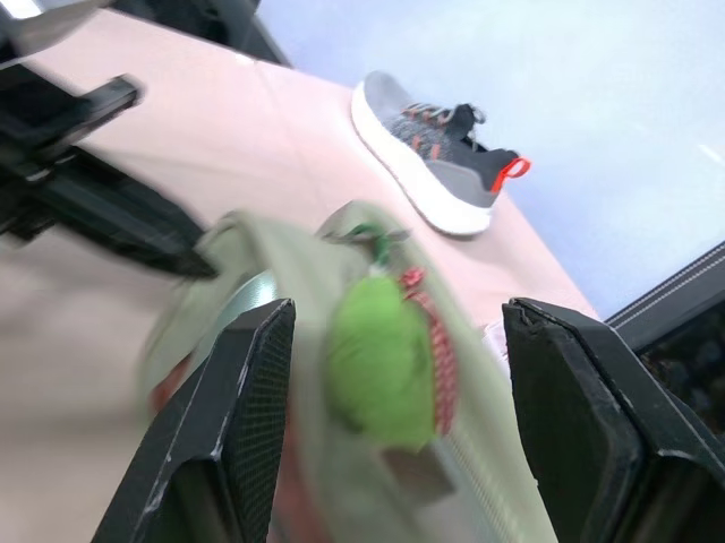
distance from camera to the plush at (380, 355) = 13 centimeters.
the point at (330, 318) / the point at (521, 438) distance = 7 centimeters.
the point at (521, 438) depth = 9 centimeters.
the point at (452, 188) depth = 47 centimeters.
